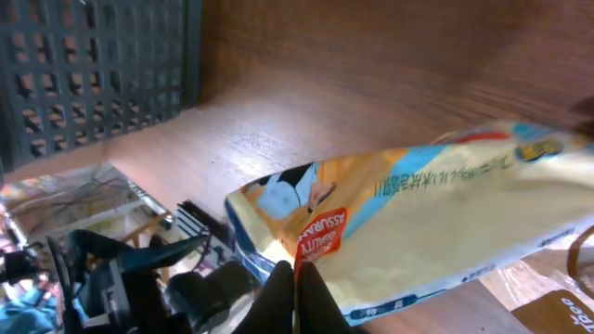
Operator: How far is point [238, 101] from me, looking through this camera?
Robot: About 18.1 inches.
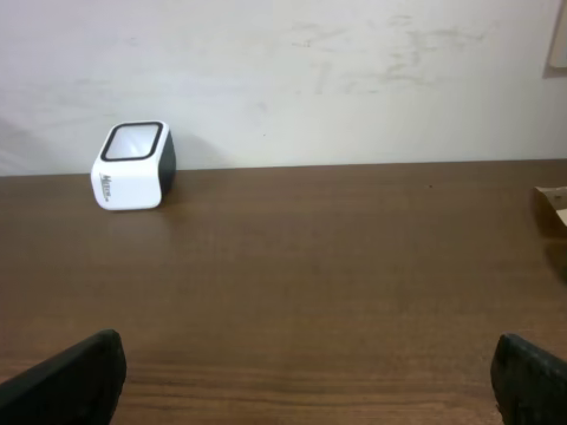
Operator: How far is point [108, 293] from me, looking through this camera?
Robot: About 15.2 inches.
